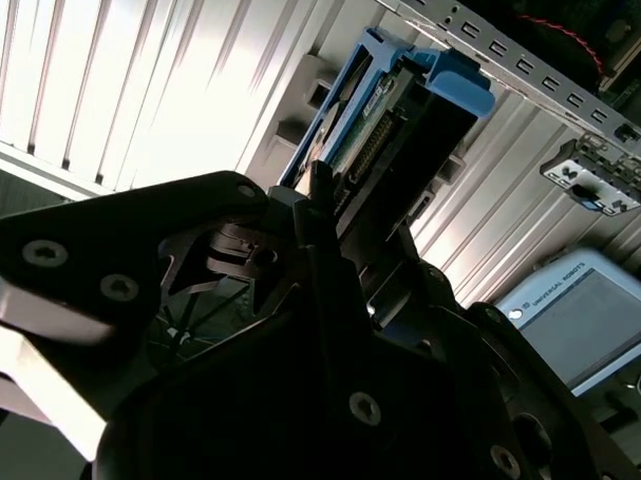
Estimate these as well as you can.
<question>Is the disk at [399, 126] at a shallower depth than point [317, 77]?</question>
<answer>yes</answer>
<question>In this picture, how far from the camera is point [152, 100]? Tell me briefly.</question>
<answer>Its depth is about 44.8 centimeters.</answer>
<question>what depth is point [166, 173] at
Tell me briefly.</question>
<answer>Close to 49.3 centimeters.</answer>
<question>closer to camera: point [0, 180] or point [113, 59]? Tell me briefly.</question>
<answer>The nearer one is point [113, 59].</answer>
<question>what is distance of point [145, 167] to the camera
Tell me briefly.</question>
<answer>48.9 centimeters from the camera.</answer>
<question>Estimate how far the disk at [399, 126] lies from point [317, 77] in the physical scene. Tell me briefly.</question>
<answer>Around 33.1 centimeters, point to point.</answer>
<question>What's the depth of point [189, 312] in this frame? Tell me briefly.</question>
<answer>138.6 centimeters or so.</answer>
